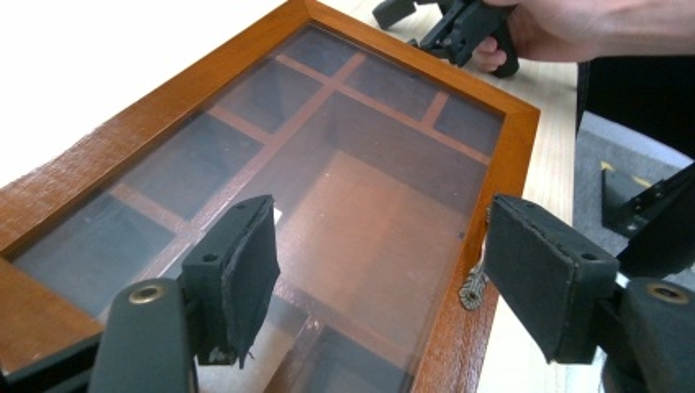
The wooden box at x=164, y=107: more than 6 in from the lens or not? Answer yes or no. yes
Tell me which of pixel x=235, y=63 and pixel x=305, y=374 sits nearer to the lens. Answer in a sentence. The nearer one is pixel x=305, y=374.
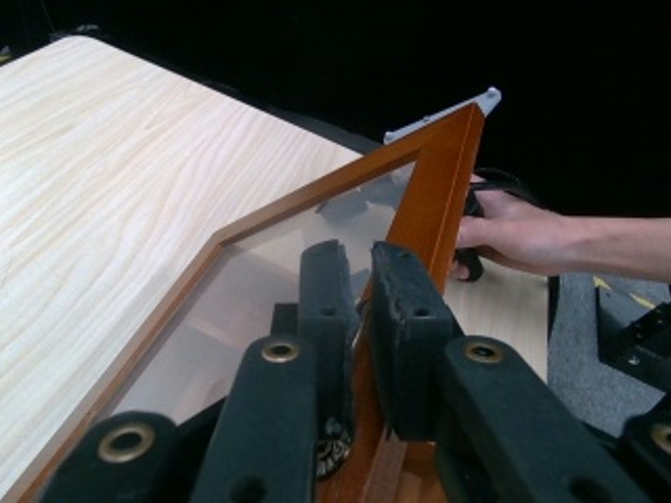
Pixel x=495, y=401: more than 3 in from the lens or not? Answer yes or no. no
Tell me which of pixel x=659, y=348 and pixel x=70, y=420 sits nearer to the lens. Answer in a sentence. The nearer one is pixel x=70, y=420.
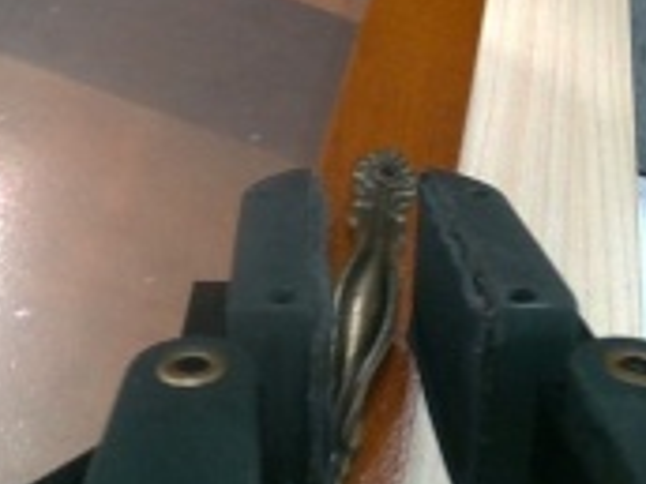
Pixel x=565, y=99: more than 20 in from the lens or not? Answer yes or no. no
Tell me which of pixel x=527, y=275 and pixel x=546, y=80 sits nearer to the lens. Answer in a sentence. The nearer one is pixel x=527, y=275.
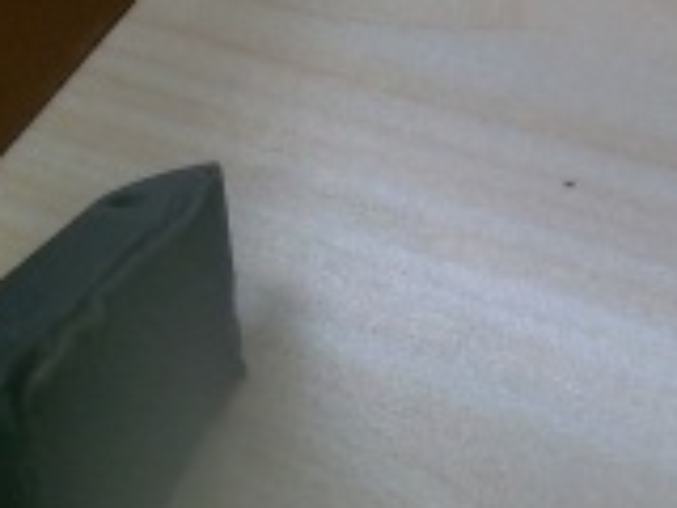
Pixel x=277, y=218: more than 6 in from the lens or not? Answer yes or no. no
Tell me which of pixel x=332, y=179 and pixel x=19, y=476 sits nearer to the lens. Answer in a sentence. The nearer one is pixel x=19, y=476.
